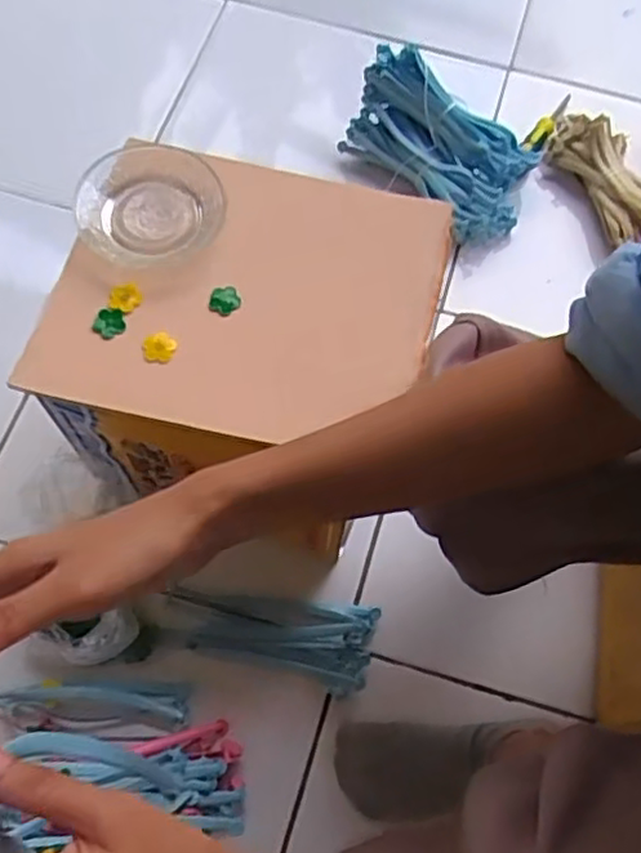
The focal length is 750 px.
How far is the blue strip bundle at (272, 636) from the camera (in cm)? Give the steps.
Endpoints: (163, 630), (371, 654)
Physical size ~ 20.0 cm
Size in pixels = sqrt((371 - 163)**2 + (654 - 630)**2) = 209 px
Depth = focal length * physical size / size in pixels = 750 * 20.0 / 209 = 71.8 cm
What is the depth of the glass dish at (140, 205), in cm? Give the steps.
Endpoints: (74, 205), (225, 205)
Physical size ~ 11.8 cm
Size in pixels = 225 - 74 = 151 px
Depth = focal length * physical size / size in pixels = 750 * 11.8 / 151 = 58.6 cm
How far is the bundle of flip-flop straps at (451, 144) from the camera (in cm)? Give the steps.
Endpoints: (363, 87), (517, 211)
Physical size ~ 23.5 cm
Size in pixels = sqrt((517 - 363)**2 + (211 - 87)**2) = 198 px
Depth = focal length * physical size / size in pixels = 750 * 23.5 / 198 = 89.0 cm
